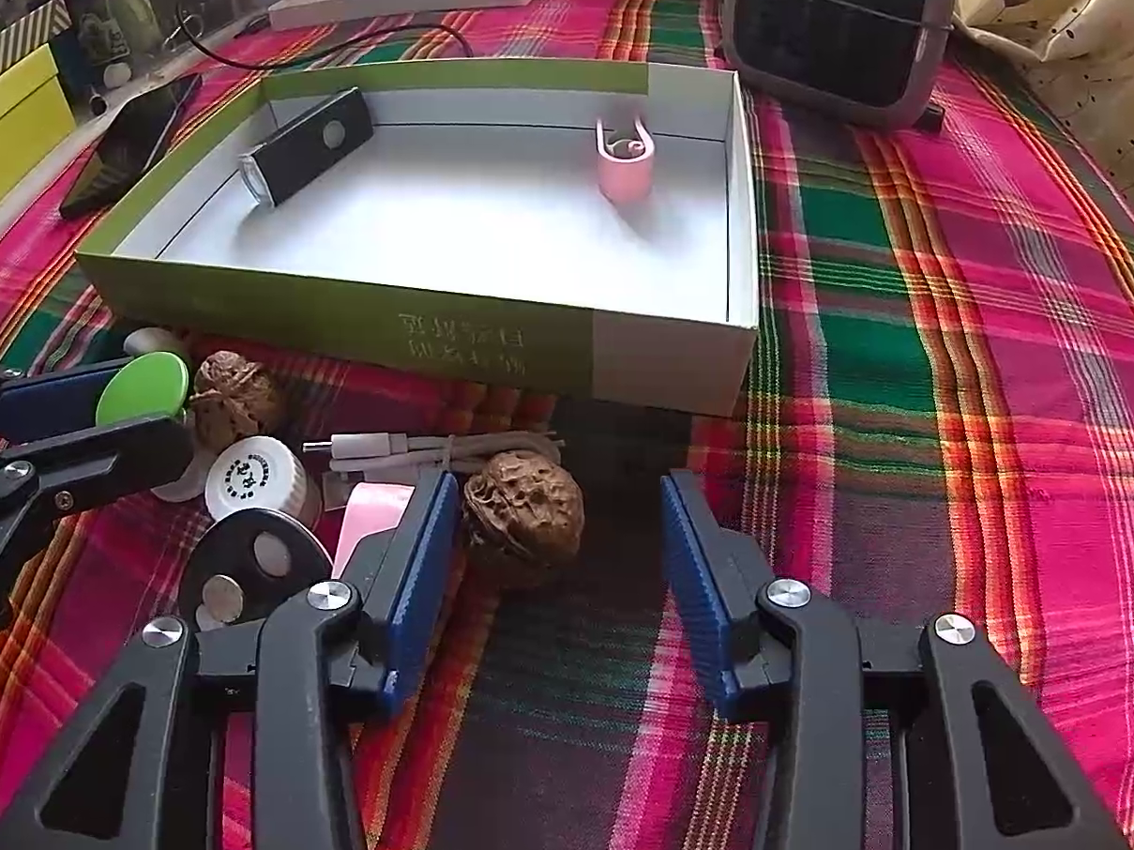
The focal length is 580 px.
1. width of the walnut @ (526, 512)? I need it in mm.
24 mm
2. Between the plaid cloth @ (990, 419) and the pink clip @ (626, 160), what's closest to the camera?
the plaid cloth
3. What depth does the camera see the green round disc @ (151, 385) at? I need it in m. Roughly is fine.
0.13 m
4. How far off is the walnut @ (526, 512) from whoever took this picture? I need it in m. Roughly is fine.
0.11 m
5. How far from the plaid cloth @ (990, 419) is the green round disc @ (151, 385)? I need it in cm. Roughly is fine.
25 cm
